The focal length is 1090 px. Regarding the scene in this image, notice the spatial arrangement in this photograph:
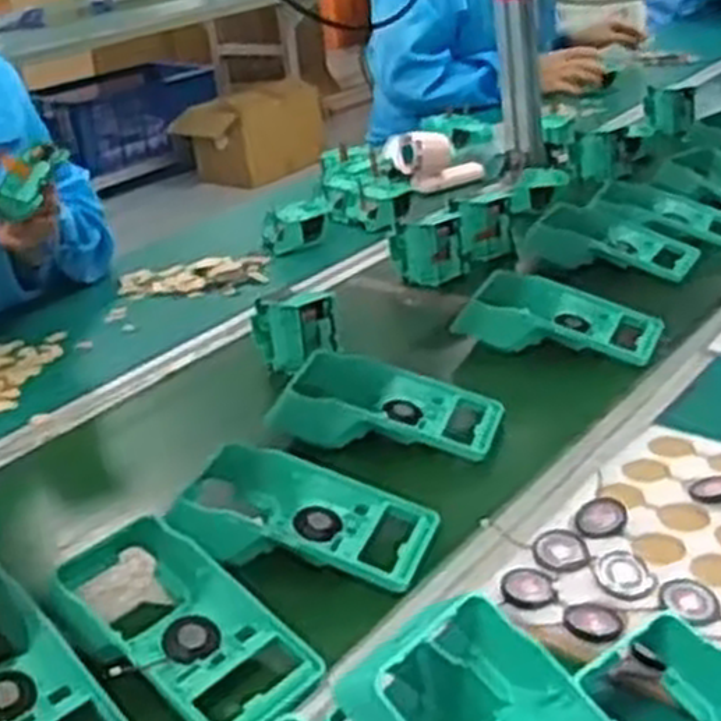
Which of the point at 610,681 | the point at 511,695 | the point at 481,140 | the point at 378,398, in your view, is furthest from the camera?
the point at 481,140

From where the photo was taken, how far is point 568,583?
2.345 ft

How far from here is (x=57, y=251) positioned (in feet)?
4.421

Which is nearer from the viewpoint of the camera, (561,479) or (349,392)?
(561,479)

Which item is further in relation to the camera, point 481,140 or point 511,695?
point 481,140

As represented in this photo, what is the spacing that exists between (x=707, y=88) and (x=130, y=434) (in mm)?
1437

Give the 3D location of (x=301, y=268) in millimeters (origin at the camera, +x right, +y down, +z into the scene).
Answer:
(-74, -118, 1383)

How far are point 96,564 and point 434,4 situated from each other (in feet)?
4.787

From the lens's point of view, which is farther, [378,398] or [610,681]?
[378,398]

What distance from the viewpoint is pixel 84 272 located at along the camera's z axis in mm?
1380

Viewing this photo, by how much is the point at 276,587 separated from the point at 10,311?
2.358ft

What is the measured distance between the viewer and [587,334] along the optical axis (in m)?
1.032

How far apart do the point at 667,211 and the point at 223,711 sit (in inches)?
34.87

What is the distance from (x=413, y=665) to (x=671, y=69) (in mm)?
1929

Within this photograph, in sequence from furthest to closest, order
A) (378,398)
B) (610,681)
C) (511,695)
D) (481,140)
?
(481,140), (378,398), (610,681), (511,695)

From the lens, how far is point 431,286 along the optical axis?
1251mm

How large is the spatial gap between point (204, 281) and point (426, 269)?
11.61 inches

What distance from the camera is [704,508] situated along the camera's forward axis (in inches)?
30.42

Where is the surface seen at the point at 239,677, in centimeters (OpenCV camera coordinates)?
(-7.3, 18.9, 70.0)

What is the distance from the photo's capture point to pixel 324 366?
996 millimetres

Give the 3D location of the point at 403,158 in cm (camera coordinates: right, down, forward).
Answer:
(6.3, -29.8, 157.6)

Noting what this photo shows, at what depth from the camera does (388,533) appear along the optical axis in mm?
798

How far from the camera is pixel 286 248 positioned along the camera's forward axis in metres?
1.409
